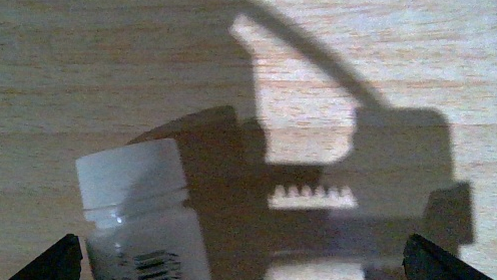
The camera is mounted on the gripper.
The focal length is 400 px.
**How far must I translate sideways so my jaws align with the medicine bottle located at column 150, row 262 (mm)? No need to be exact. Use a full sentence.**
Compared with the fingertips, the medicine bottle located at column 150, row 262 sits off to the side by 20 mm to the left.

